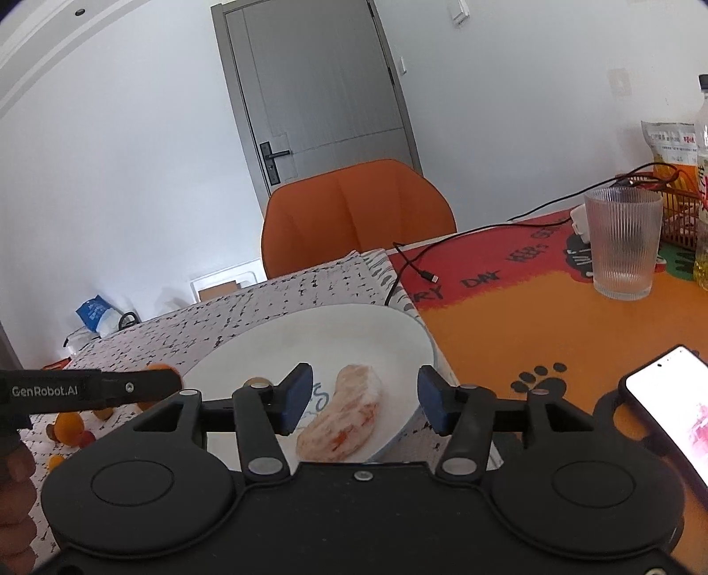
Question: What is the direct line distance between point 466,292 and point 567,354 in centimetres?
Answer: About 15.7 cm, straight-line.

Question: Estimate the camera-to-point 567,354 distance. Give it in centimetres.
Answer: Close to 21.8 cm.

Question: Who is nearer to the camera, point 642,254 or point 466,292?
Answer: That would be point 642,254.

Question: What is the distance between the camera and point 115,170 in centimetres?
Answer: 141.6 cm, roughly.

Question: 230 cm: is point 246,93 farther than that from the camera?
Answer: no

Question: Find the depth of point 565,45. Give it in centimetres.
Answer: 45.3 cm, roughly.

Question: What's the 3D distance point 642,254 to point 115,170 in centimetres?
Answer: 218.0 cm or so.

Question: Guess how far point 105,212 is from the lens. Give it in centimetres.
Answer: Its depth is about 148.7 cm.

